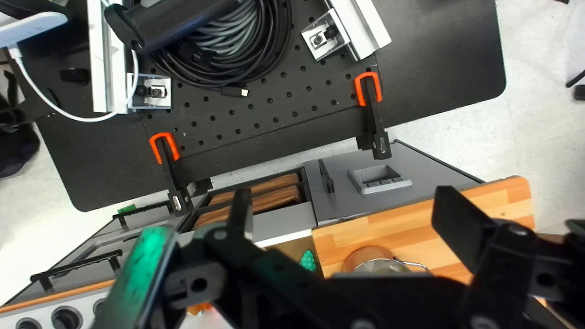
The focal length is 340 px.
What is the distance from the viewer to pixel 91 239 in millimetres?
1020

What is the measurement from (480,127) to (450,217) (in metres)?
1.160

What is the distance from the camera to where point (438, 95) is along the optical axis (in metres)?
0.436

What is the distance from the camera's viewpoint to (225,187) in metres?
1.194

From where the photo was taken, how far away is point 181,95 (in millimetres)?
434

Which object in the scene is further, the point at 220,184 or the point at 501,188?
the point at 220,184

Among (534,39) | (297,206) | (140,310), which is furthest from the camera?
(534,39)

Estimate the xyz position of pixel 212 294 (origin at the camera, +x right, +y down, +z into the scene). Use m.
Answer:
(-0.027, 0.043, 0.112)

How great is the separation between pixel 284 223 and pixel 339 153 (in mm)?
540

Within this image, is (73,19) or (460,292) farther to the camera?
(73,19)

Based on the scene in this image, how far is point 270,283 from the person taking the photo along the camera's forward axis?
0.094 metres

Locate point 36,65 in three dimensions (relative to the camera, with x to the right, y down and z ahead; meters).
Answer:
(-0.332, -0.130, 0.435)

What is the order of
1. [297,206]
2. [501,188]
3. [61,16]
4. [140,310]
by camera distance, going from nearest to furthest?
[140,310] < [61,16] < [501,188] < [297,206]

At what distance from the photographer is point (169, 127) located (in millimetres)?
445

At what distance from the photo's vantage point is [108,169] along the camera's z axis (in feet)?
1.538

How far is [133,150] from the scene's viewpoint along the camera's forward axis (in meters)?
0.460

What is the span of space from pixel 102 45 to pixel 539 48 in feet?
4.110

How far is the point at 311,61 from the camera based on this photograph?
16.65 inches

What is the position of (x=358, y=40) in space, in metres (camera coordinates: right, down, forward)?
(0.079, -0.149, 0.400)

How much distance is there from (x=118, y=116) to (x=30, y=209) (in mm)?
1105

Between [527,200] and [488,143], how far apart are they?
0.620 meters

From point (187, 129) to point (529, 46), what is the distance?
115.2cm

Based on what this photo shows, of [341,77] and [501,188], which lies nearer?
[341,77]
